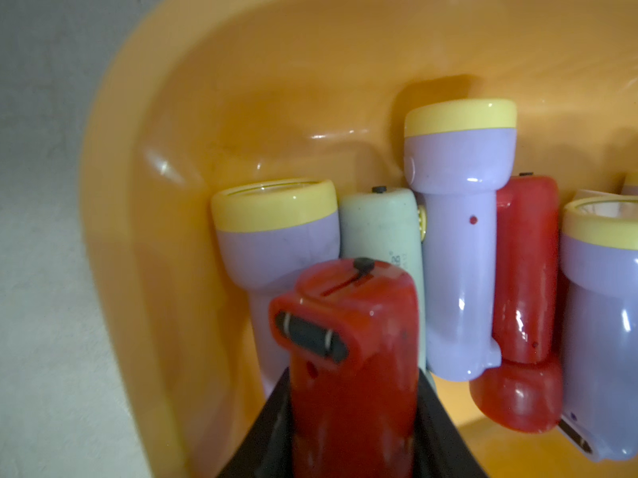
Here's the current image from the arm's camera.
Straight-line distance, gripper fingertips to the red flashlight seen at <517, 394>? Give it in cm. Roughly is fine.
approx 9 centimeters

